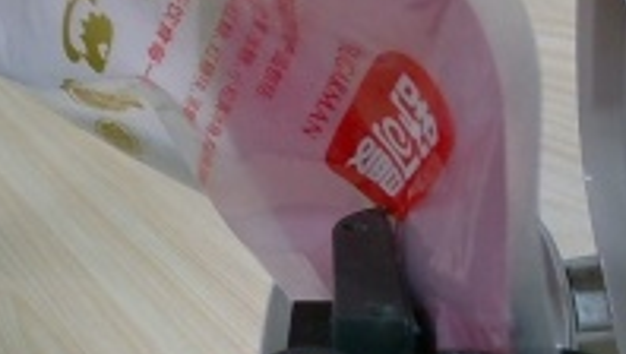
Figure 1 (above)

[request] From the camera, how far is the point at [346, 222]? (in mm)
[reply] The point at [346, 222] sits about 108 mm away.
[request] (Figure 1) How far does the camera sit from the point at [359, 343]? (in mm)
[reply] It's roughly 77 mm from the lens.
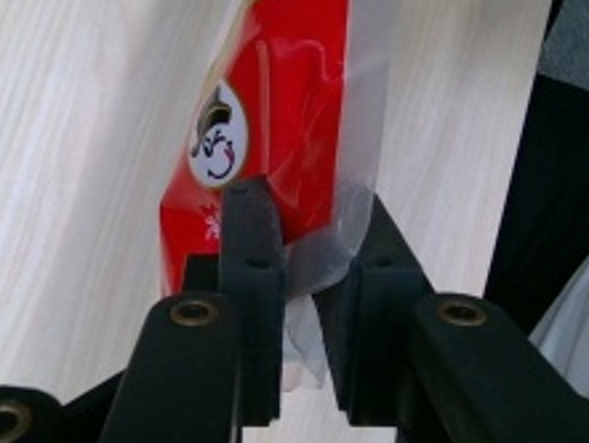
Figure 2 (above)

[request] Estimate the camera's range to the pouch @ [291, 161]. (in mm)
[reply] About 110 mm from the camera.
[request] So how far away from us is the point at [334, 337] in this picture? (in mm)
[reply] Close to 93 mm.
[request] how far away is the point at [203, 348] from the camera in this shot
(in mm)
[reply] It's roughly 69 mm from the lens.
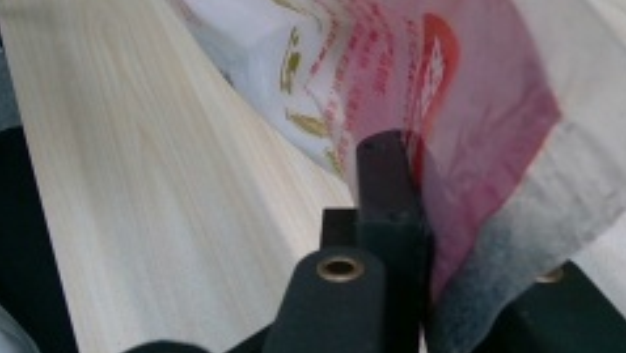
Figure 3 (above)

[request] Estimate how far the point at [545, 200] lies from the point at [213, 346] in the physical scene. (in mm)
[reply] Roughly 244 mm in a straight line.
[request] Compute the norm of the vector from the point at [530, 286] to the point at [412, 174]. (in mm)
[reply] It's about 29 mm.
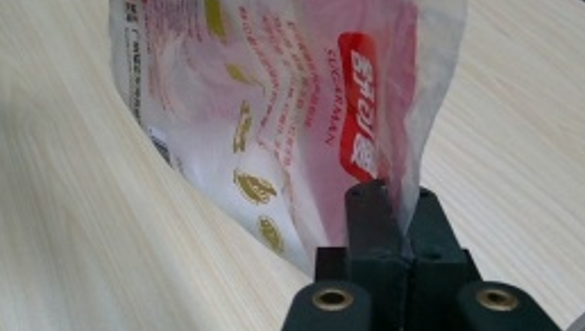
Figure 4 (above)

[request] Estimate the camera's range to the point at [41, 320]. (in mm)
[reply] Roughly 315 mm.
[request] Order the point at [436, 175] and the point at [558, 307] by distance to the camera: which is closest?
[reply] The point at [558, 307] is nearer.
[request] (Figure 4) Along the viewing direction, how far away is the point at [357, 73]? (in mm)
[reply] The point at [357, 73] sits about 109 mm away.
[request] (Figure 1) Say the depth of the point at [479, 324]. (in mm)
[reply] About 73 mm.
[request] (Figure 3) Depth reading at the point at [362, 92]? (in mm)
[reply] Its depth is about 127 mm.
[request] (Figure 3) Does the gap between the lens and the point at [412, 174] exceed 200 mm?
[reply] No
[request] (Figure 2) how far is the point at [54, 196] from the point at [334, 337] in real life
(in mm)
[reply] Around 285 mm.
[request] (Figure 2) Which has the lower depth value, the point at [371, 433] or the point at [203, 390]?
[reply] The point at [203, 390] is in front.
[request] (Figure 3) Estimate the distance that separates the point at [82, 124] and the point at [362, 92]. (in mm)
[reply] ~283 mm
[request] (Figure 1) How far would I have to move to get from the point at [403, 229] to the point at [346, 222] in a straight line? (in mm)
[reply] Around 14 mm.
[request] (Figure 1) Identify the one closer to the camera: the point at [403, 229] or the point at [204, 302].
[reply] the point at [403, 229]
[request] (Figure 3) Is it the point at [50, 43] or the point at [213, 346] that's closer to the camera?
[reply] The point at [213, 346] is in front.
